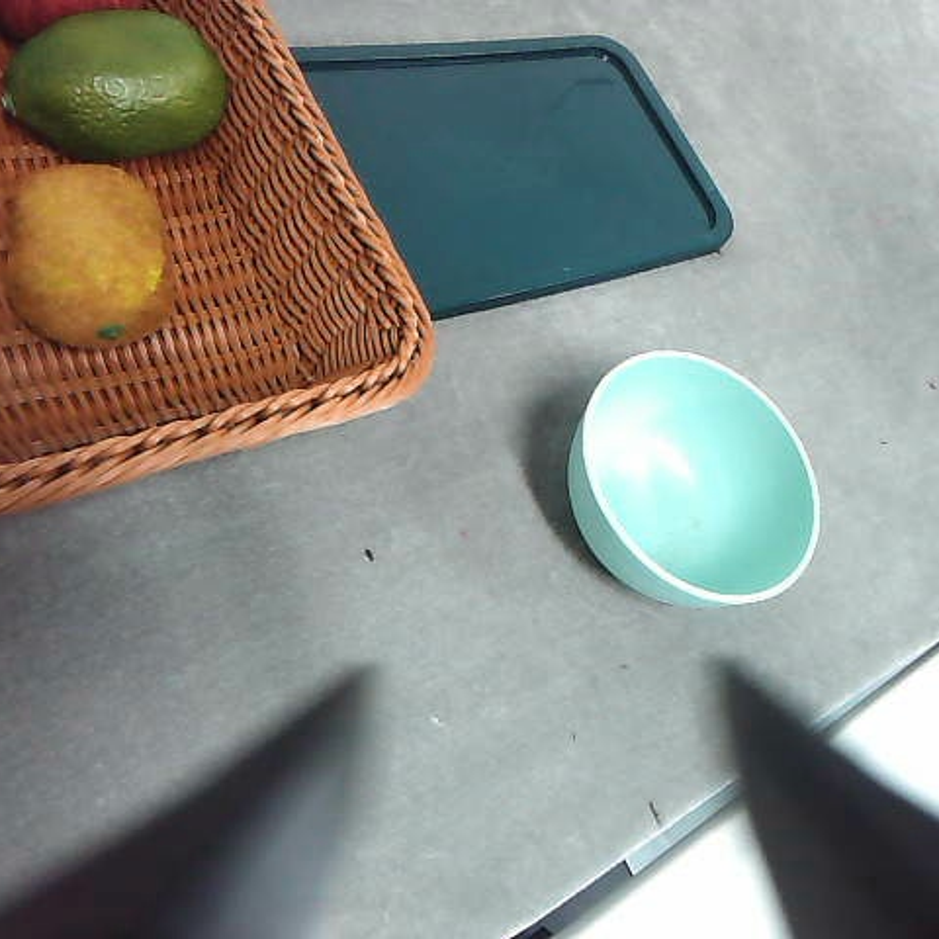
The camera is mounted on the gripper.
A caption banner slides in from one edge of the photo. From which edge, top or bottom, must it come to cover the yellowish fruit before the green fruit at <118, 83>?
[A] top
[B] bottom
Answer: B
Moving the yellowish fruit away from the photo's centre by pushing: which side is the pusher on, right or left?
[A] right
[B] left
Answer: A
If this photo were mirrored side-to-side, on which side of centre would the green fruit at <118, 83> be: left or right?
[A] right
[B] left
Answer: A
